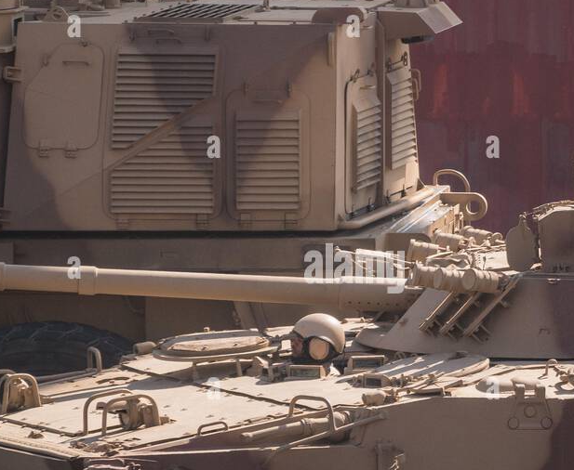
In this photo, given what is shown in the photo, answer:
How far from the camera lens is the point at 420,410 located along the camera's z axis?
12290 mm

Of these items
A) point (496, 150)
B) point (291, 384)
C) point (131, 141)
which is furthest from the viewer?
point (496, 150)

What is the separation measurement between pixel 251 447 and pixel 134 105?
414cm

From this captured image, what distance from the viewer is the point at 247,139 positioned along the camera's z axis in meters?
15.5

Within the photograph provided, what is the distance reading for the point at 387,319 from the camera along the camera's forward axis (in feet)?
46.7

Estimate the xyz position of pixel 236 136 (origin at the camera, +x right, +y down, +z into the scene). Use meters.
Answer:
(-0.36, -0.72, 15.56)

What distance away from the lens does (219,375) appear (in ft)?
44.4

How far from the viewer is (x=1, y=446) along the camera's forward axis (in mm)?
12475

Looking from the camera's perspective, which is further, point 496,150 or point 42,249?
point 496,150

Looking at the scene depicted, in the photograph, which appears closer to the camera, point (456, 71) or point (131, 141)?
point (131, 141)

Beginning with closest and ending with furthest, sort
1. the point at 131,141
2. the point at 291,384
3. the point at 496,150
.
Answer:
the point at 291,384, the point at 131,141, the point at 496,150

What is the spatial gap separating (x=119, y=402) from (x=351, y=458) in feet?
4.67

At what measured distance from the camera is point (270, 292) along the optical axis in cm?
1408

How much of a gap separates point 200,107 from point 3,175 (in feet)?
4.95

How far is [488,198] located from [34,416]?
10119mm

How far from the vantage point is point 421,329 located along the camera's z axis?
44.2 feet

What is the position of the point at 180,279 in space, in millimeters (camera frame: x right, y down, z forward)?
(-703, 291, 14137)

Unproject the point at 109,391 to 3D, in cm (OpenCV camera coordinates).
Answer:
(-109, 96, 1315)

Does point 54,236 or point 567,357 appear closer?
point 567,357

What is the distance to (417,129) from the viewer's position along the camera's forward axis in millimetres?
22366

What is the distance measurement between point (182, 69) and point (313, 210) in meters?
1.39

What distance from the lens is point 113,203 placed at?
15526 millimetres

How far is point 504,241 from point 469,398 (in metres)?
3.42
